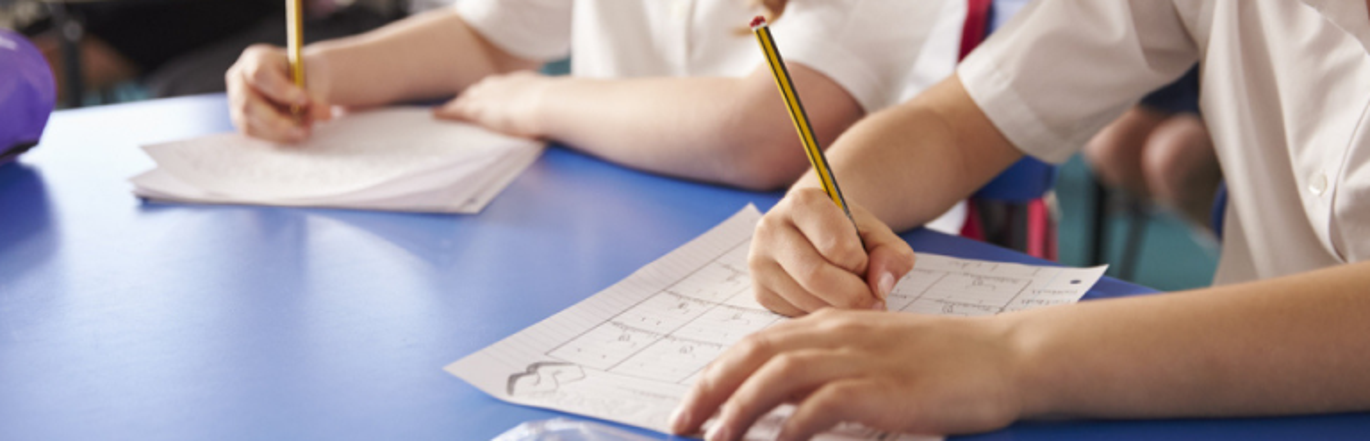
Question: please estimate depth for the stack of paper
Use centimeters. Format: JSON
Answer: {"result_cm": 104.6}

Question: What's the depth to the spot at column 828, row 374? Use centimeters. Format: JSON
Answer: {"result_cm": 64.9}

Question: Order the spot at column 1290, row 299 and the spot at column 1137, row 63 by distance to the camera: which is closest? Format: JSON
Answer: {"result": "spot at column 1290, row 299"}

